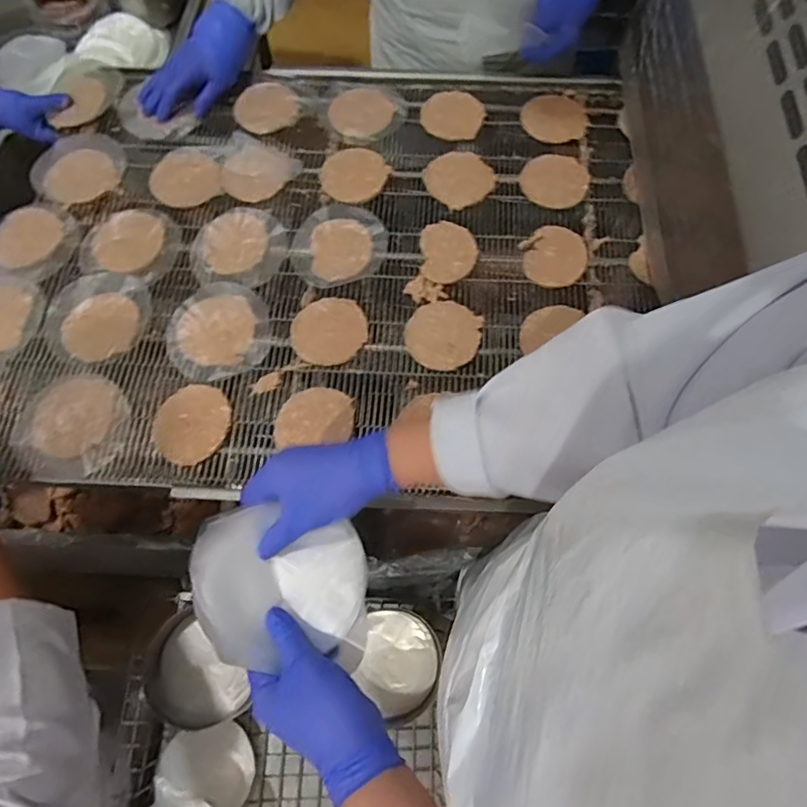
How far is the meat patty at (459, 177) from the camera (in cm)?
72.1
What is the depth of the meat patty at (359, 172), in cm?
72.1
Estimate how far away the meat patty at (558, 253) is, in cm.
66.9
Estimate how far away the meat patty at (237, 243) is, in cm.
68.1
